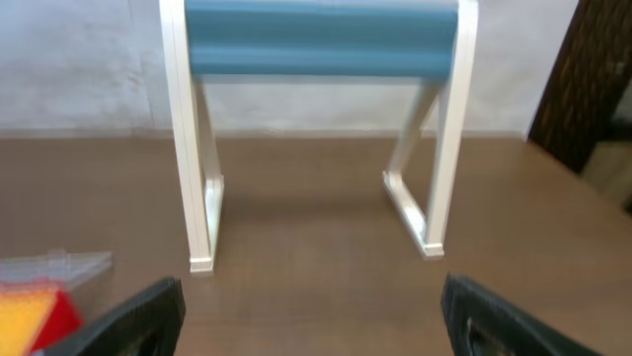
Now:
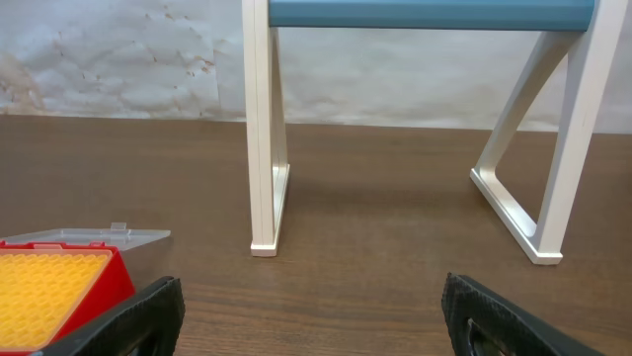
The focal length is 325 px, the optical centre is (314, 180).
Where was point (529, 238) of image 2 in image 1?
[421, 237]
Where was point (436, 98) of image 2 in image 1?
[357, 106]
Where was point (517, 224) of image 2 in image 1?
[413, 225]
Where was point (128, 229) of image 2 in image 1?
[67, 256]
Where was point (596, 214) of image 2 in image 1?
[475, 209]
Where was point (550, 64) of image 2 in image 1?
[432, 99]
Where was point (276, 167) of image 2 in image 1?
[209, 184]
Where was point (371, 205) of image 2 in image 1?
[298, 213]
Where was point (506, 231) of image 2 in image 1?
[406, 230]
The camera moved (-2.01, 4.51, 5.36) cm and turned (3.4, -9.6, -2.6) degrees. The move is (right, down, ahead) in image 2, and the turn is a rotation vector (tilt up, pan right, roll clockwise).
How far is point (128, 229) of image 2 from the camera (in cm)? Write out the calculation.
In image 1: (67, 256)
Lens distortion: small
Without the rotation = (67, 256) rotated by (-3.4, 9.6, 2.6) degrees = (138, 259)
Parallax in y = 259 - 229 = 30 px
Pixels from centre = 259 - 180 = 79 px
Depth = (focal length * move down - pixels from centre * move ahead) / parallax = (325 * 4.51 - 79 * 5.36) / 30 = (1465.75 - 423.44) / 30 = 1042.31 / 30 = 34.7 cm
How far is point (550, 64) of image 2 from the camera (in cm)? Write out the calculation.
In image 1: (432, 99)
Lens distortion: small
Without the rotation = (432, 99) rotated by (-3.4, 9.6, 2.6) degrees = (500, 121)
Parallax in y = 121 - 64 = 57 px
Pixels from centre = 121 - 180 = -59 px
Depth = (focal length * move down - pixels from centre * move ahead) / parallax = (325 * 4.51 - (-59) * 5.36) / 57 = (1465.75 - (-316.24)) / 57 = 1781.99 / 57 = 31.3 cm
